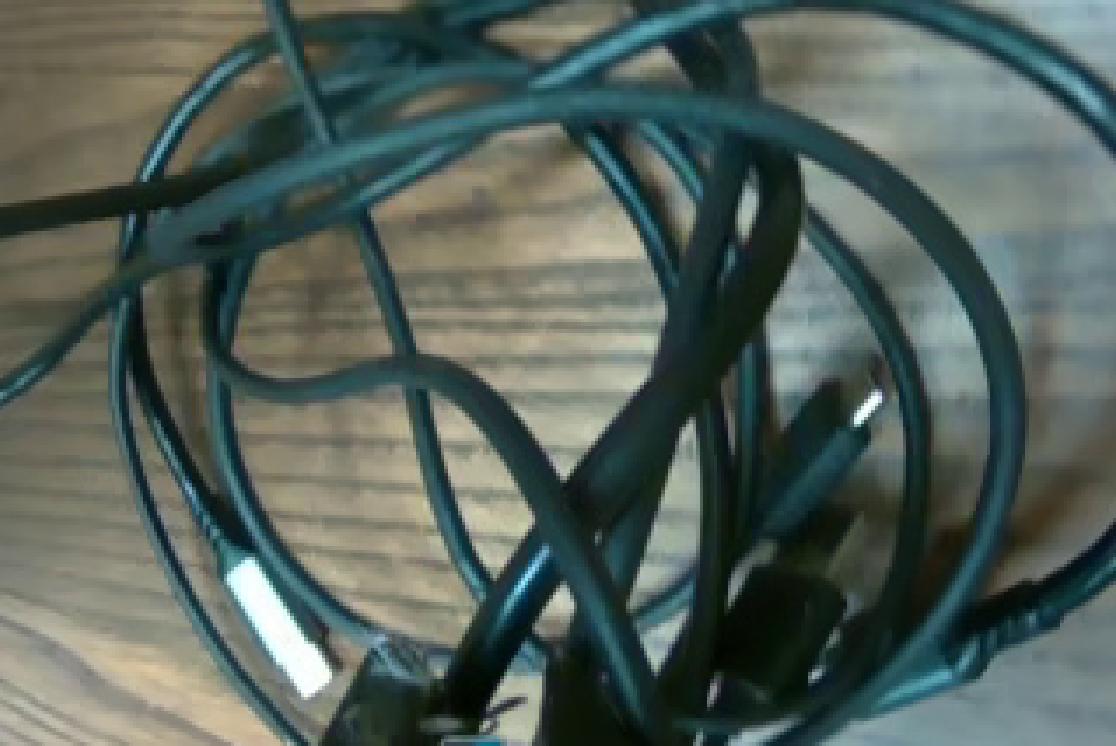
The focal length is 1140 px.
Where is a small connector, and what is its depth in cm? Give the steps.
Position in the image: (299, 653)
Opposite edges: (231, 565), (324, 688)
Size in the image = sqrt((324 - 231)**2 + (688 - 565)**2) = 154 px
Real size ~ 3.0 cm
Distance from the camera = focal length * real size / size in the image = 1140 * 3.0 / 154 = 22.2 cm
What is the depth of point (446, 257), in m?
0.204
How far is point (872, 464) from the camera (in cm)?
16.9
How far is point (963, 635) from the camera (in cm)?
15.8
